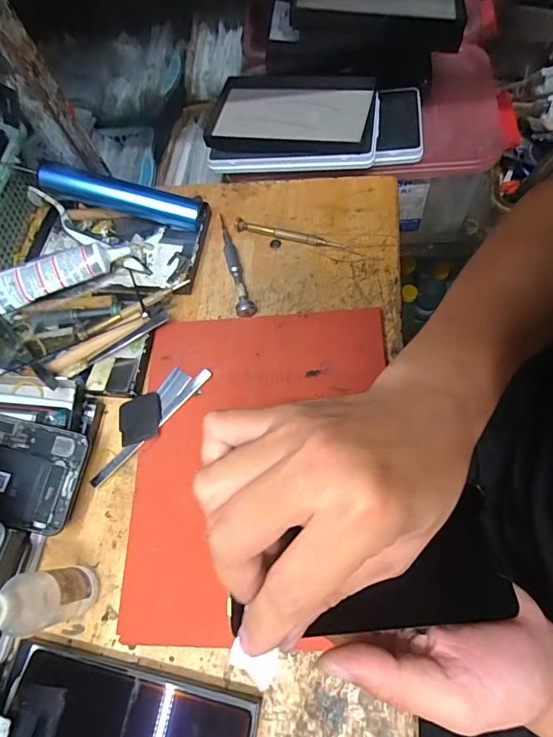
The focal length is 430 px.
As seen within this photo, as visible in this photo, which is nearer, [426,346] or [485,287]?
[426,346]

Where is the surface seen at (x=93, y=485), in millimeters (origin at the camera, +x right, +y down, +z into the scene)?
(-148, 95, 351)

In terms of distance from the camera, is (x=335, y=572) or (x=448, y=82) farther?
(x=448, y=82)

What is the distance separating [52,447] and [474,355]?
30.7 cm

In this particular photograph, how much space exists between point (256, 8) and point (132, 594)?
0.682 metres

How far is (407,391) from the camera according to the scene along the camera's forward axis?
22.2 cm

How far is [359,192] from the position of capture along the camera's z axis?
0.432m

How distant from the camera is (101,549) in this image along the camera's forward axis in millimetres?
332

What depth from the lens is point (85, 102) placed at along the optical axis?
63.5cm

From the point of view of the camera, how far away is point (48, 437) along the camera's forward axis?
33.9 cm

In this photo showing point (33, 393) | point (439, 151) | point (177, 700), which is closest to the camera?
point (177, 700)

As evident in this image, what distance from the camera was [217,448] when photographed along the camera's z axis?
20.5 cm

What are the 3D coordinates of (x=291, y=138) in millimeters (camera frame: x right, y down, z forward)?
(16, -233, 440)

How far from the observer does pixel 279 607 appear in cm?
16.4

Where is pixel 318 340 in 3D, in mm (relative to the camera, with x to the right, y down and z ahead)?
(36, -24, 373)

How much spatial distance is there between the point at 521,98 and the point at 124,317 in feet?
1.969

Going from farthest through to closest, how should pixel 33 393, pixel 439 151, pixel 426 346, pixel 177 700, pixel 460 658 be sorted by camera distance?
pixel 439 151 → pixel 33 393 → pixel 177 700 → pixel 426 346 → pixel 460 658

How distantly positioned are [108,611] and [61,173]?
377 millimetres

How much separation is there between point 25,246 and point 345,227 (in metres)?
0.331

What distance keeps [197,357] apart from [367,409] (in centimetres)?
21.0

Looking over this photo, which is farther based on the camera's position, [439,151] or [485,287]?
[439,151]

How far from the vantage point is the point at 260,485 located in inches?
6.77

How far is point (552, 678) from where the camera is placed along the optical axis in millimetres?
207
